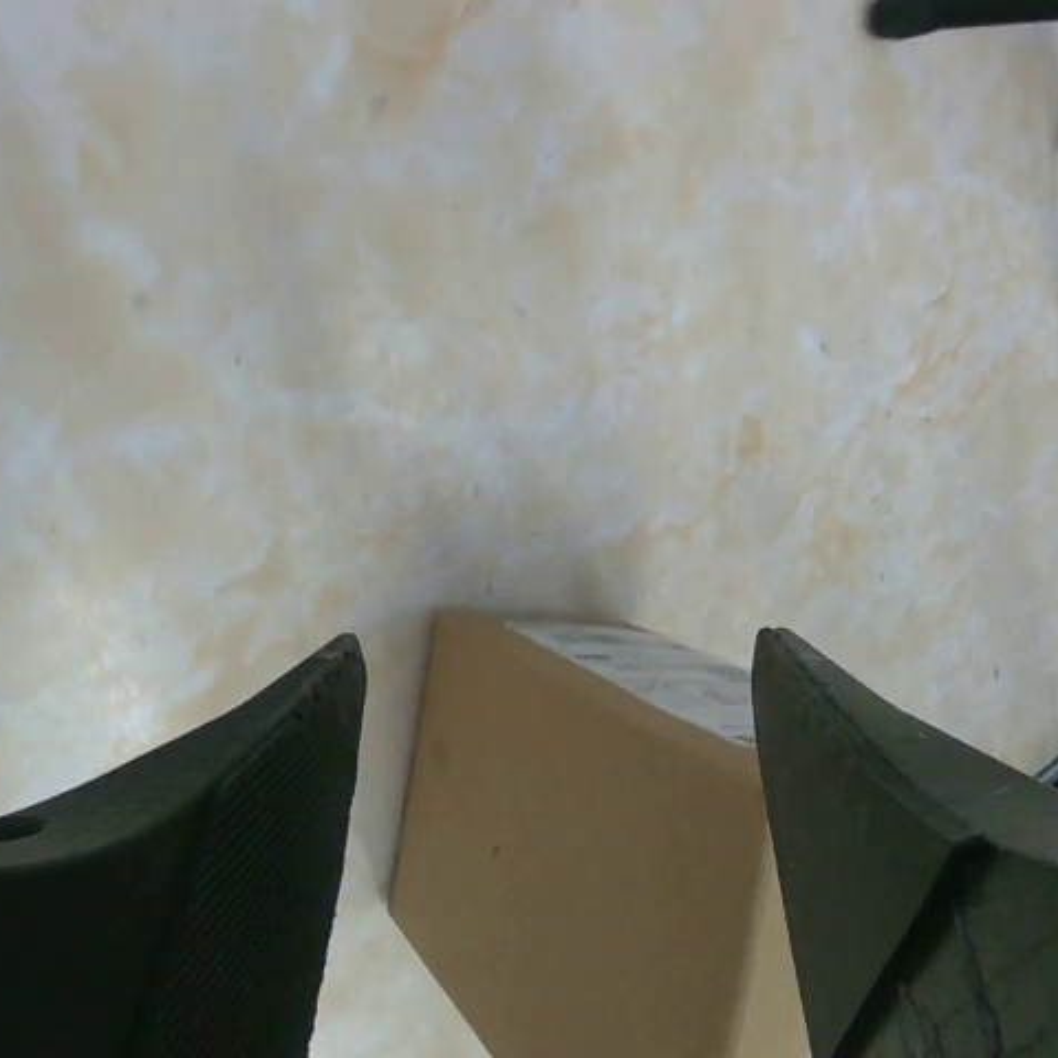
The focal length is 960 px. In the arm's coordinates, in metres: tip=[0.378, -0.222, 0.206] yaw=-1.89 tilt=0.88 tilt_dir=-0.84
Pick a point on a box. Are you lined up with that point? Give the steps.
Box: pixel (585, 876)
Going straight down, the gripper lands at: (261, 517)
Gap right in the image ≈ 0.059 m
Gap up in the image ≈ -0.093 m
Image right, in the arm's axes = (cos(yaw), sin(yaw)) = (cos(-1.89), sin(-1.89)) = (-0.314, -0.949)
Image up, in the arm's axes = (-sin(yaw), cos(yaw)) = (0.949, -0.314)
Move = gap right * image right + gap up * image up = 0.059 * (-0.314, -0.949) + (-0.093) * (0.949, -0.314) = (-0.107, -0.027) m
New position = tip + move = (0.378, -0.222) + (-0.107, -0.027) = (0.271, -0.249) m
Distance to move = sqrt((-0.107)^2 + (-0.027)^2) = 0.110 m
Lined up (within 0.02 m)? 0.110 >= 0.02, so no
